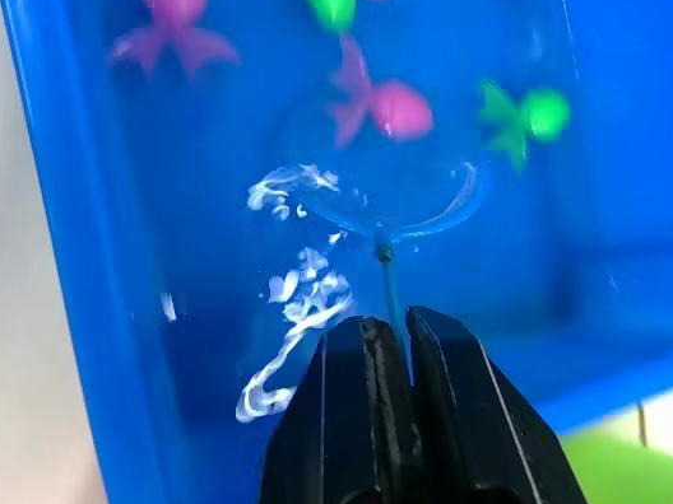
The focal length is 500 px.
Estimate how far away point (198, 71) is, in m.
0.144
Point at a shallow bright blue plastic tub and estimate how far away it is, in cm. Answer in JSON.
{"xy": [597, 270], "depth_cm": 20.4}
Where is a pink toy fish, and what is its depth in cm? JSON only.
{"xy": [399, 108], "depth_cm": 17.2}
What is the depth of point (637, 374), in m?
0.151
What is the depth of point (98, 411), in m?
0.088
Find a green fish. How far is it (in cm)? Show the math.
Location: (541, 117)
Opposite edges: (517, 171), (526, 95)
Span in pixels = √((526 − 517)² + (171 − 95)²) = 77 px
Real span ≈ 3.0 cm
Distance from the camera = focal length × real span / span in pixels = 500 × 3.0 / 77 = 19.5 cm
